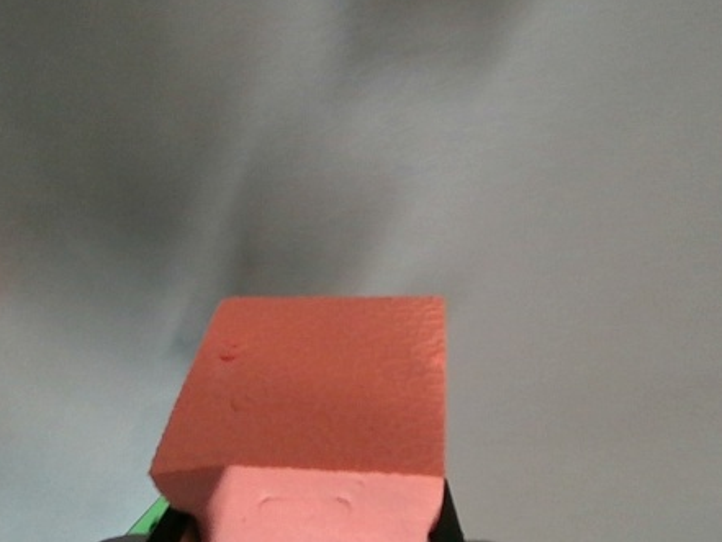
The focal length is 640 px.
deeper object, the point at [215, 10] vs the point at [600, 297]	point at [600, 297]
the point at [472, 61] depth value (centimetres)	26.1
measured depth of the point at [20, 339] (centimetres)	45.4
